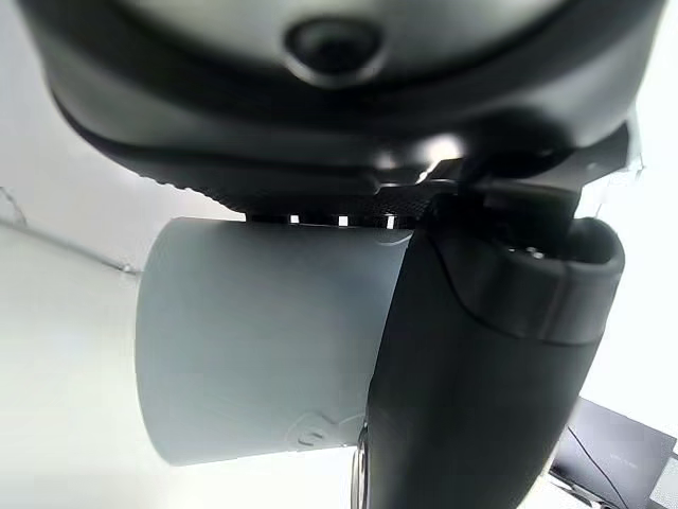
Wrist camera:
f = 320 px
Estimate the distance between the camera and the spot at pixel x=212, y=229. Round it. Reply in plain English.
The distance between the lens and the spot at pixel x=212, y=229 is 0.09 m.
How far away does the spot at pixel x=424, y=423 sit from the point where this was shot? Round it. Reply in plain English.
The distance between the camera and the spot at pixel x=424, y=423 comes out to 0.07 m.
distance from camera to the spot at pixel x=277, y=227? Round it. Reply in plain English.
Relative to the camera, the spot at pixel x=277, y=227 sits at a depth of 0.09 m.
What's the depth to the spot at pixel x=448, y=481? Round it. Reply in plain English.
The camera sees the spot at pixel x=448, y=481 at a depth of 0.07 m.
What's the depth to the spot at pixel x=525, y=473? Round it. Reply in plain English.
The spot at pixel x=525, y=473 has a depth from the camera of 0.06 m.
